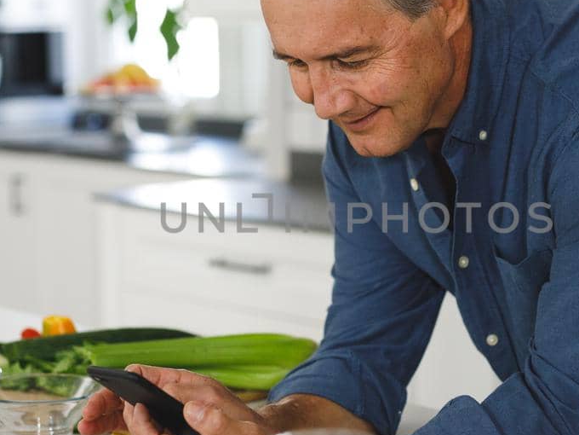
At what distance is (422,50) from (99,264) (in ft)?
8.43

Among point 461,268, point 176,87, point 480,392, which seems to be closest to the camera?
point 461,268

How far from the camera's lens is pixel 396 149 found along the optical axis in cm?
164

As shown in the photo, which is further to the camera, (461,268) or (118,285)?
(118,285)

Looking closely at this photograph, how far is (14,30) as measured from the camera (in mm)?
5917

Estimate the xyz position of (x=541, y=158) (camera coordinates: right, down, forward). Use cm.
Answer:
(28, -6, 157)

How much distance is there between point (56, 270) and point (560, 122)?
3.71 metres

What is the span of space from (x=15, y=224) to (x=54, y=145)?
1.08 feet

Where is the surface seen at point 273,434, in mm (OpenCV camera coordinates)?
(-17, 231, 1544)

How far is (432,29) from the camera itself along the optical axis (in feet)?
5.19

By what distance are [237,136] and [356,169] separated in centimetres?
362

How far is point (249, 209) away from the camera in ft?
11.7

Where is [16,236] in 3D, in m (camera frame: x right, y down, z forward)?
(-0.98, 0.07, 5.23)

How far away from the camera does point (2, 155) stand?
5.25 metres

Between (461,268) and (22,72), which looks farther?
(22,72)

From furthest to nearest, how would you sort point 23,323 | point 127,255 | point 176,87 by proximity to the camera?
point 176,87 → point 127,255 → point 23,323

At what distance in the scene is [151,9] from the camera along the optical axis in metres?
5.93

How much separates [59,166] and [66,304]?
1.62 ft

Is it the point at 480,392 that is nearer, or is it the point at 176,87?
the point at 480,392

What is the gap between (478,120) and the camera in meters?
1.67

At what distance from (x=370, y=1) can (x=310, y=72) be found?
11cm

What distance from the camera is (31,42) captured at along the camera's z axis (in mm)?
5996

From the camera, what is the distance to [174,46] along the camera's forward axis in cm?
506
